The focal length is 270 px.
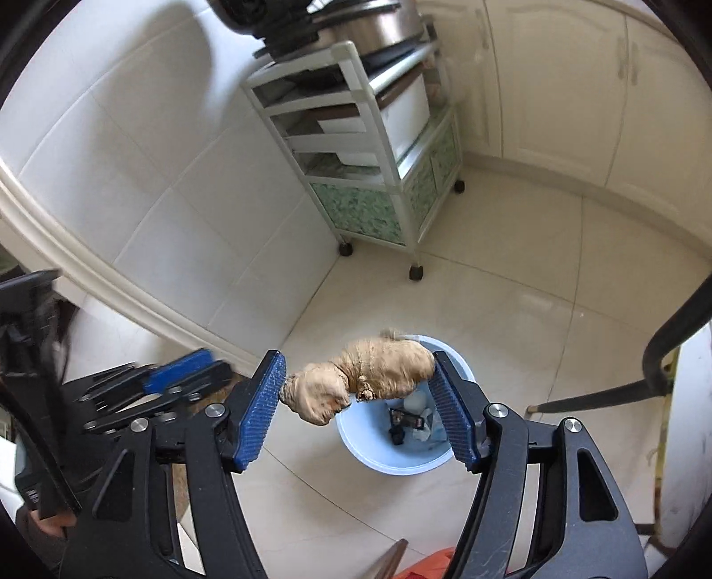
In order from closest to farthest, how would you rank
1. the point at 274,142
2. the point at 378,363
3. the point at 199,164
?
the point at 378,363 → the point at 199,164 → the point at 274,142

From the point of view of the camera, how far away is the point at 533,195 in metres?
0.852

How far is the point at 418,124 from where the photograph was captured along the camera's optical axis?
0.631 meters

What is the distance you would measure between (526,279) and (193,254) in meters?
0.926

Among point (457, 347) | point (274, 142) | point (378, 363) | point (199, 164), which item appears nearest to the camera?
point (378, 363)

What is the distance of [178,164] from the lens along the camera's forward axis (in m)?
0.463

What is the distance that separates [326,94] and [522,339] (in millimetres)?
762

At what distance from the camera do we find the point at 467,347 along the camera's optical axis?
71.4 centimetres

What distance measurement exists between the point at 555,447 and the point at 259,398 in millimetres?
98

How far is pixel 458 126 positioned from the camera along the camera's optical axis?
0.852 metres

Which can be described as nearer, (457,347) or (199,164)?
(199,164)

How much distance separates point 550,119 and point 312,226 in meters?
0.880

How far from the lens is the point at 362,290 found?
93.1 cm

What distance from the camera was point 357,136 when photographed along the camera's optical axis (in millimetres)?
513

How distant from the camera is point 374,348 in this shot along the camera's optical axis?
0.114 meters

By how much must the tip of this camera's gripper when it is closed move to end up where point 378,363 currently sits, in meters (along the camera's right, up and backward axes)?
(0.010, 0.006, 0.019)

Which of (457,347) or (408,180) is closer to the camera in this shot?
(408,180)

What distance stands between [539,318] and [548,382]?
0.621ft

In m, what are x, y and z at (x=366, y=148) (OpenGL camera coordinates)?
(0.032, 0.294, -0.533)

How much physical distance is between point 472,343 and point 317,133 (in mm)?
675

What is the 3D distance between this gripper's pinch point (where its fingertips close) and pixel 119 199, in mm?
567

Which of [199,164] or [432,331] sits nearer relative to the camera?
[199,164]

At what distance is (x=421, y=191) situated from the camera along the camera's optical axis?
730 millimetres

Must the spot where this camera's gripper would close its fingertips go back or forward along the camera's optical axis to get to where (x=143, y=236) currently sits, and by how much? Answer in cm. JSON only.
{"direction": "forward", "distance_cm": 32.8}

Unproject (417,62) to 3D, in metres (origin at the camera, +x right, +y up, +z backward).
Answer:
(0.152, 0.524, -0.474)

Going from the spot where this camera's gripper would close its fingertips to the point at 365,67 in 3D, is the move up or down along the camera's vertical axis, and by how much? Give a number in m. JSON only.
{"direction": "up", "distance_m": 0.440}

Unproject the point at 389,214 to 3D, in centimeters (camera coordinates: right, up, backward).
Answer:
(10.1, 19.5, -72.0)
